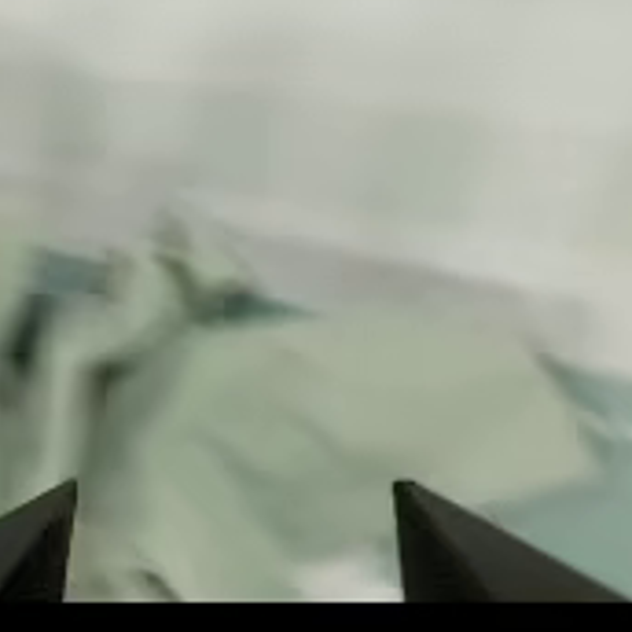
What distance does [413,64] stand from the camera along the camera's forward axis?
0.968ft

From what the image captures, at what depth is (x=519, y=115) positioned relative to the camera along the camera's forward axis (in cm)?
28.4

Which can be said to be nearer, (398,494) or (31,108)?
(398,494)

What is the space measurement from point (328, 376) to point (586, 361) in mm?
93

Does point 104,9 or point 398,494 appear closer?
point 398,494

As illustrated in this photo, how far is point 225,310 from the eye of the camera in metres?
0.344

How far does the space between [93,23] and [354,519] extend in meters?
0.229

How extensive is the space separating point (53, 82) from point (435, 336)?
0.197 metres

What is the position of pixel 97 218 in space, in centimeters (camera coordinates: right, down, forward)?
(-9.5, -4.3, 36.1)

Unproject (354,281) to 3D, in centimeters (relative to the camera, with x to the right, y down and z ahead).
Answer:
(1.4, -1.3, 31.8)

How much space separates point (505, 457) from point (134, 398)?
0.155 metres

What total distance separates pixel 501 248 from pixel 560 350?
0.040 metres

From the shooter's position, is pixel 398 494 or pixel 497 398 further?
pixel 497 398

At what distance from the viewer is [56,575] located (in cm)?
17.1

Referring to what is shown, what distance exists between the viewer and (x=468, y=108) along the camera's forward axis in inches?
11.43

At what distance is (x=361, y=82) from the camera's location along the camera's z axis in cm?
30.4

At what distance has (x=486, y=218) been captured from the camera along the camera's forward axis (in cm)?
29.5

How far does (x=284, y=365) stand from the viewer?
0.335 m

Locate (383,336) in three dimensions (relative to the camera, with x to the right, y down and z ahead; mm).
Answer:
(25, 8, 316)

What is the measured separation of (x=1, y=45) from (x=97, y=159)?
0.232 feet

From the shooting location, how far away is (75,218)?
36.7cm
